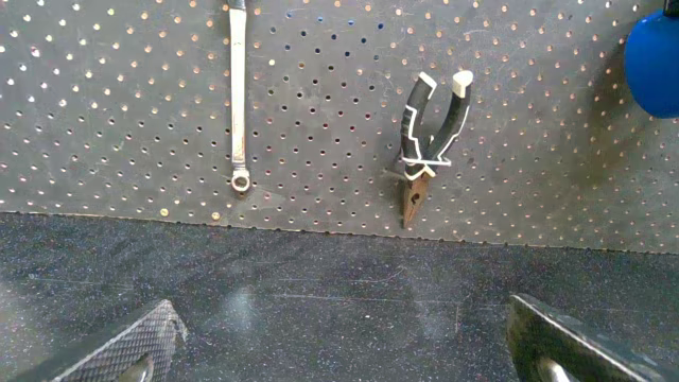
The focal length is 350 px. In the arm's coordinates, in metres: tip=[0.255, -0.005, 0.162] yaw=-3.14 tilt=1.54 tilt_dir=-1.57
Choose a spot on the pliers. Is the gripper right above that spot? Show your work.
Pliers: pixel (422, 162)
Going straight down, the gripper lands: below the image
Gap right in the image ≈ 0.071 m
Gap up in the image ≈ 0.218 m
Image right, in the arm's axes = (cos(yaw), sin(yaw)) = (cos(-3.14), sin(-3.14)) = (-1.000, -0.002)
Image up, in the arm's axes = (-sin(yaw), cos(yaw)) = (0.002, -1.000)
Move = gap right · image right + gap up · image up = 0.071 · (-1.000, -0.002) + 0.218 · (0.002, -1.000) = (-0.071, -0.218) m
Target = tip + move = (0.255, -0.005) + (-0.071, -0.218) = (0.184, -0.223) m
Length of the move = √((-0.071)² + (-0.218)²) = 0.229 m
Lined up (within 0.02 m)? 0.229 ≥ 0.02, so no
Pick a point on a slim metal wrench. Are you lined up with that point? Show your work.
Slim metal wrench: pixel (237, 109)
Going straight down, the gripper lands: below the image
Gap right in the image ≈ -0.101 m
Gap up in the image ≈ 0.234 m
Image right, in the arm's axes = (cos(yaw), sin(yaw)) = (cos(-3.14), sin(-3.14)) = (-1.000, -0.002)
Image up, in the arm's axes = (-sin(yaw), cos(yaw)) = (0.002, -1.000)
Move = gap right · image right + gap up · image up = -0.101 · (-1.000, -0.002) + 0.234 · (0.002, -1.000) = (0.101, -0.234) m
Target = tip + move = (0.255, -0.005) + (0.101, -0.234) = (0.356, -0.239) m
Length of the move = √(0.101² + (-0.234)²) = 0.255 m
Lined up (within 0.02 m)? 0.255 ≥ 0.02, so no
